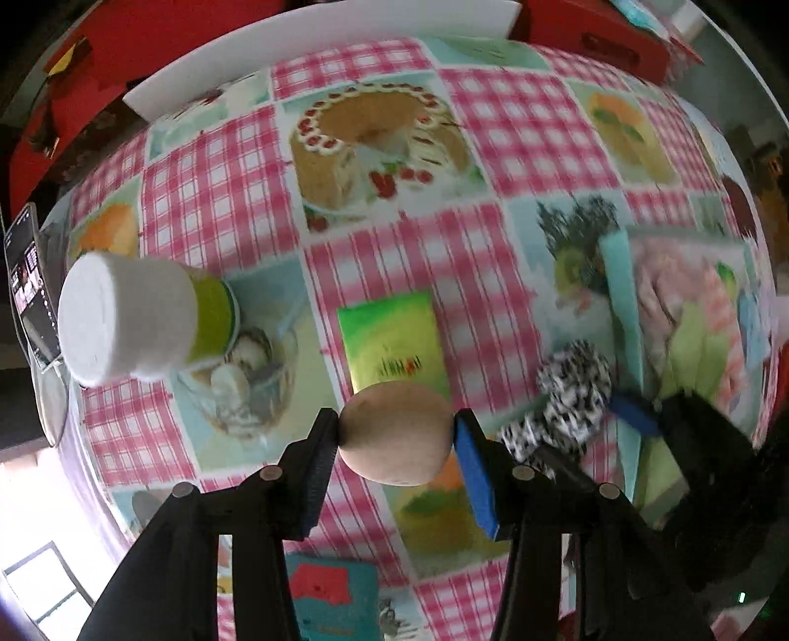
**Question:** Determine whether the tan egg-shaped soft ball is narrower than 2 cm. Write 1 for yes and 0 for no.
**Answer:** 0

**Question:** Estimate the camera's range to the tan egg-shaped soft ball. (in cm)
**Answer:** 10.9 cm

